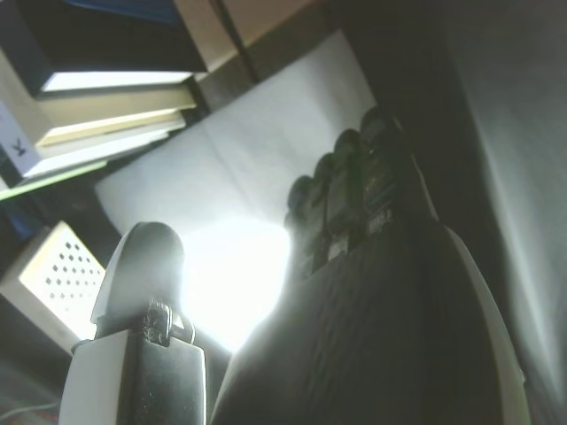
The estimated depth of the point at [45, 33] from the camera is 16.2 cm.
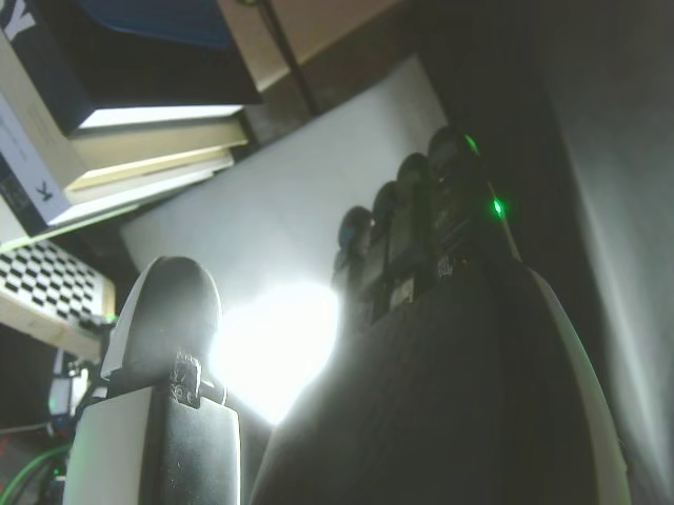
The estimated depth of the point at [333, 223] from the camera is 42.5 cm.
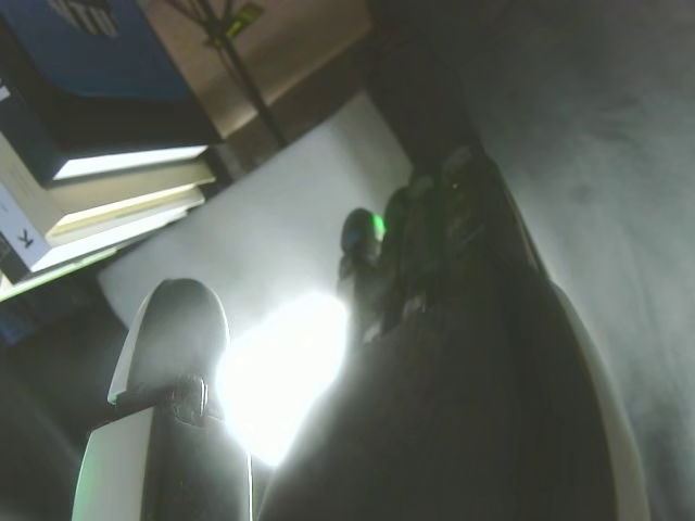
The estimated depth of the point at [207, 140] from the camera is 31.6 cm.
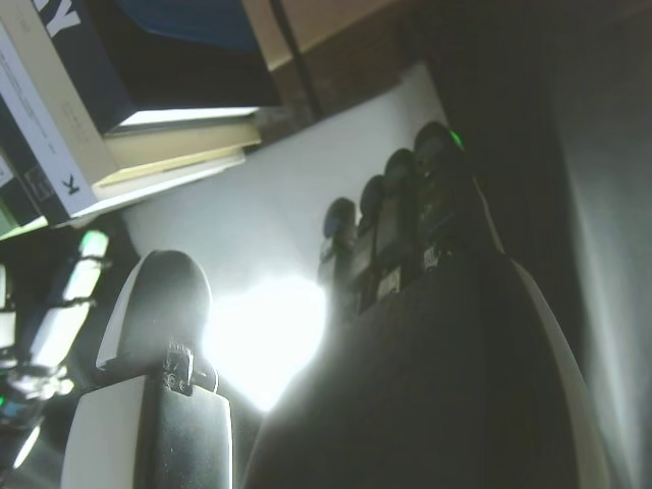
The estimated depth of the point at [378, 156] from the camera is 38.1 cm.
